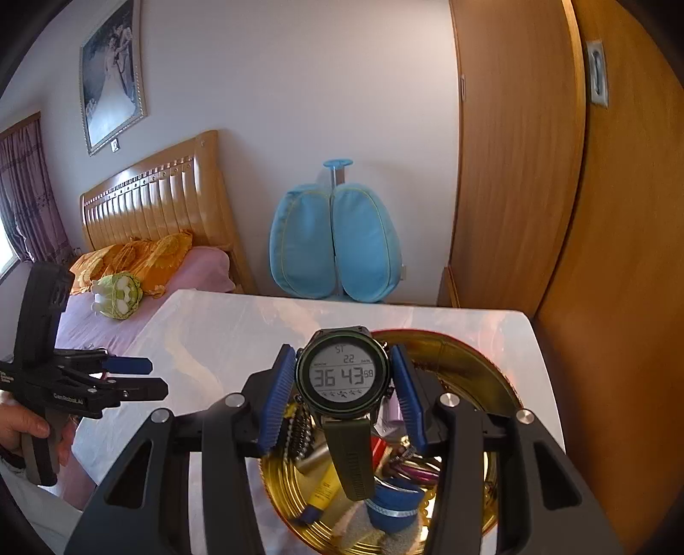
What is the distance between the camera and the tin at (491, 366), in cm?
Along the camera's viewing axis, the tin at (491, 366) is 24.8 cm out.

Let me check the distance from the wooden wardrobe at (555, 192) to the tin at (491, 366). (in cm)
Going straight from the wooden wardrobe at (555, 192) to the tin at (491, 366) covers 30.4 cm.

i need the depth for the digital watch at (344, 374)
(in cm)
Along the camera's viewing axis, the digital watch at (344, 374) is 11.3 cm out.

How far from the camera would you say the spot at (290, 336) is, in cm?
The distance from the camera to the spot at (290, 336) is 42.2 cm.

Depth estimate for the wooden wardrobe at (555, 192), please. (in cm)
The camera depth at the wooden wardrobe at (555, 192) is 30.1 cm.

